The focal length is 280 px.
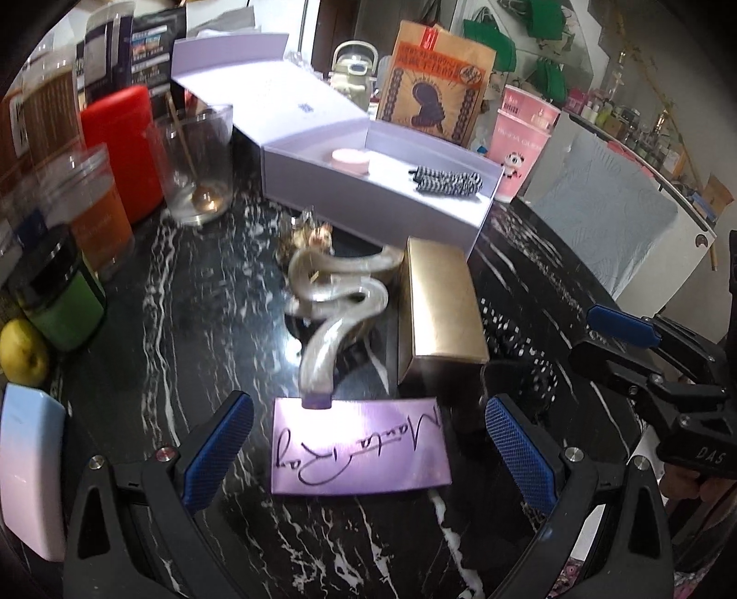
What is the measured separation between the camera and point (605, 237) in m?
0.611

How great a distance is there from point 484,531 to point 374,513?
6.7 cm

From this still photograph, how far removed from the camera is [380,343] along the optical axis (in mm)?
187

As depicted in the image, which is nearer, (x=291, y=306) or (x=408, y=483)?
(x=408, y=483)

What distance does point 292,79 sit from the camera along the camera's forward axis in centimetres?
31.3

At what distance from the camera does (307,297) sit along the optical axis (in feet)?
0.515

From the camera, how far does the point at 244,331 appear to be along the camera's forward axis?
0.175 metres

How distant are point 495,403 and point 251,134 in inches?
12.21

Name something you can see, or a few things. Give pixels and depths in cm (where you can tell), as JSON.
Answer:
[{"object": "glass", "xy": [198, 161]}, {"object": "lemon", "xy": [21, 353]}, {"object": "purple card", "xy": [359, 447], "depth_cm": 12.7}, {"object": "red canister", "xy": [122, 148]}, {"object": "pink round tin", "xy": [351, 160], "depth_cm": 31.5}, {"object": "gold box", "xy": [440, 304], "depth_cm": 16.5}]

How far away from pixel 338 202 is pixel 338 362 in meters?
0.147

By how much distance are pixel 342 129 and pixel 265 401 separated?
0.350 metres

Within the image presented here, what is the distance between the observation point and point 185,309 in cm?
17.7

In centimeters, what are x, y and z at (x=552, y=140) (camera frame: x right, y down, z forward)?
(115.5, -107.0, 123.7)

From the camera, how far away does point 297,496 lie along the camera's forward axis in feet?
0.393

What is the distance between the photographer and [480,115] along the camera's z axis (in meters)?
1.721

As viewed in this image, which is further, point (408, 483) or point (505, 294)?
point (505, 294)

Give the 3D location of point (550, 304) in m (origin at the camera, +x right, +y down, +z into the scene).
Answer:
(0.186, -0.007, 0.246)

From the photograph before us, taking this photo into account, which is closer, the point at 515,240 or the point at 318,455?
the point at 318,455
